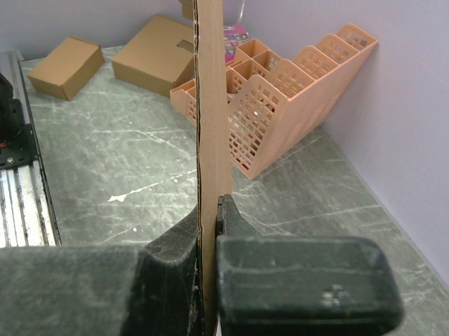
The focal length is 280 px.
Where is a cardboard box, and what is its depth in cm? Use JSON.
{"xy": [66, 70], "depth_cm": 70.1}
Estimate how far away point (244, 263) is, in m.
0.033
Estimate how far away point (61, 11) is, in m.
0.744
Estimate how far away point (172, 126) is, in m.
0.725
